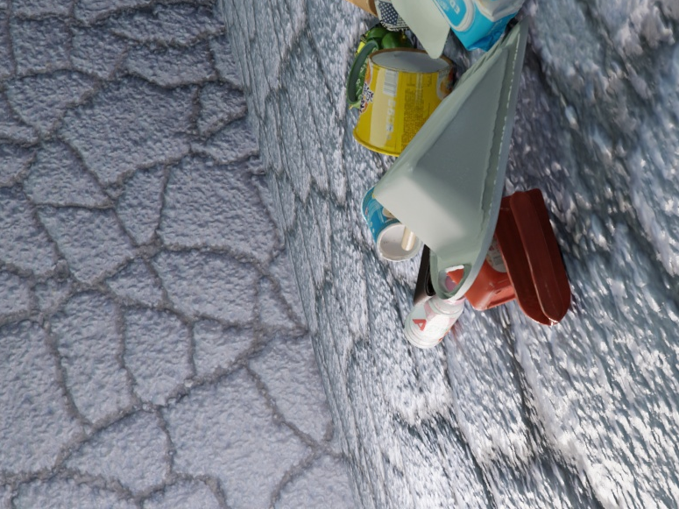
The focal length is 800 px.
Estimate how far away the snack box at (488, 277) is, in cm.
93.1
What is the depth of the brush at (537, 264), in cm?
85.6
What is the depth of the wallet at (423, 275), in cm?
113.8
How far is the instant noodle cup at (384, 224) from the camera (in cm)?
123.9
